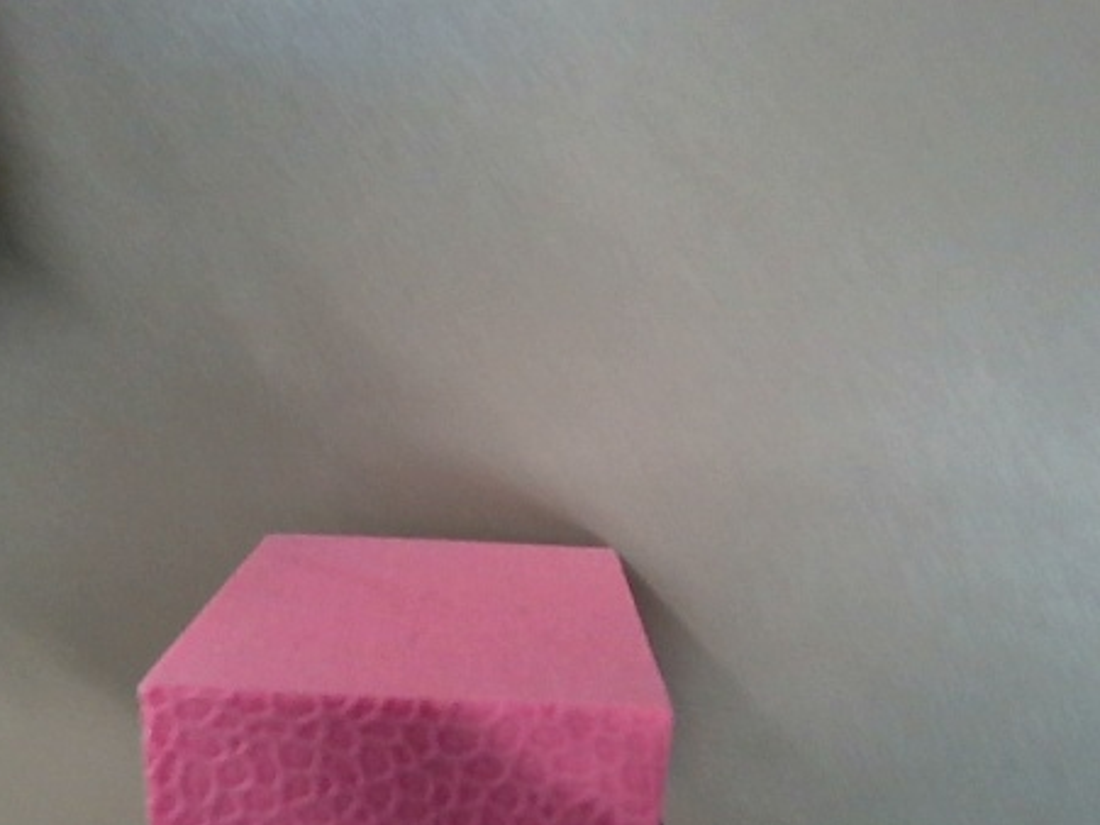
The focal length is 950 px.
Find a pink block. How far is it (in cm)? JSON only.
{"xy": [406, 735], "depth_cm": 10.3}
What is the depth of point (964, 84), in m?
0.140
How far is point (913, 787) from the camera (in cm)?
16.3
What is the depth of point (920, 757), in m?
0.162
